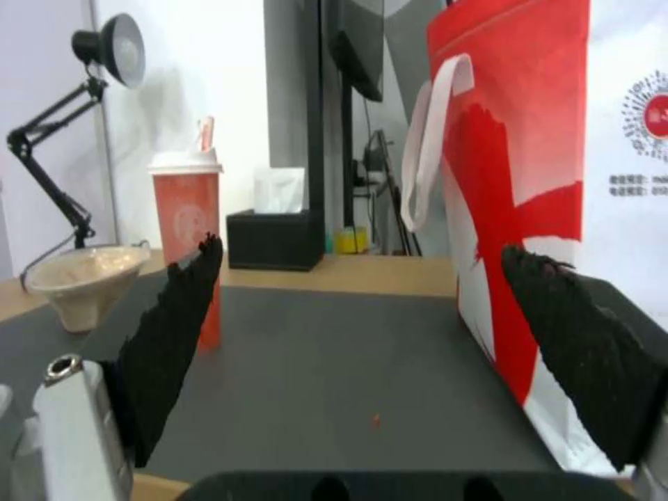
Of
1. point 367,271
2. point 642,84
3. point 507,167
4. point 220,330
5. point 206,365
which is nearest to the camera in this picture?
point 642,84

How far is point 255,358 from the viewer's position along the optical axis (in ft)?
1.38

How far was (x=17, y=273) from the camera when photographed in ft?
3.71

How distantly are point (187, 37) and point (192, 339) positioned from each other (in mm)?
1021

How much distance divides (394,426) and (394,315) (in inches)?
8.67

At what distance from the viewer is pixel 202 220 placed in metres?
0.41

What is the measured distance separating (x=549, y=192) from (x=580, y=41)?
0.08 m

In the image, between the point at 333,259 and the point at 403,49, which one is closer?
the point at 333,259

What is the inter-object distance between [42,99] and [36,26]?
0.16 meters

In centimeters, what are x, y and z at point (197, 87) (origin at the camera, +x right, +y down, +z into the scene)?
(-38.4, -34.2, 94.5)

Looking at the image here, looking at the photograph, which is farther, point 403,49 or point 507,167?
point 403,49

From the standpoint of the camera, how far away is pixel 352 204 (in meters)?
1.57

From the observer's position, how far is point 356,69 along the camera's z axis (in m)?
1.04

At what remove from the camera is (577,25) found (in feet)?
0.73

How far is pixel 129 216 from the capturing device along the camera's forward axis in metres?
1.06

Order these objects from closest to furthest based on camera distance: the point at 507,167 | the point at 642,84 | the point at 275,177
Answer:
1. the point at 642,84
2. the point at 507,167
3. the point at 275,177

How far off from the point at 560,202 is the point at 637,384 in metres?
0.19

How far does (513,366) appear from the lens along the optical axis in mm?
289

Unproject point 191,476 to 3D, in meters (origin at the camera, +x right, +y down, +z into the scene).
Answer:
(-0.113, 0.135, 0.265)

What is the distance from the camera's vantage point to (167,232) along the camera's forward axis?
1.346 ft

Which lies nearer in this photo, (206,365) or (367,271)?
(206,365)

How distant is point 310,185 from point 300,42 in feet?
1.22

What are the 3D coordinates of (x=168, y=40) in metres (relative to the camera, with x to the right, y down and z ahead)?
(-0.469, -0.444, 0.946)
